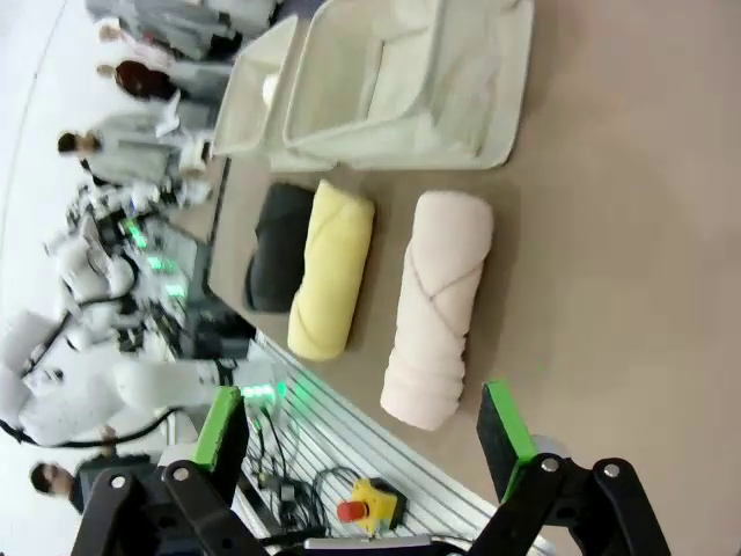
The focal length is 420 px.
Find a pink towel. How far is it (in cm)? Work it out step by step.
Pixel: (438, 302)
Edge pixels: (413, 425), (459, 192)
Span in pixels = √((459 − 413)² + (425 − 192)²) = 237 px
Actual span ≈ 21.5 cm
Depth = focal length × actual span ÷ span in pixels = 420 × 21.5 ÷ 237 = 38.1 cm
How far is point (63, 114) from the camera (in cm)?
362.8
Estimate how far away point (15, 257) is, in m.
3.470
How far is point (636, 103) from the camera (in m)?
0.277
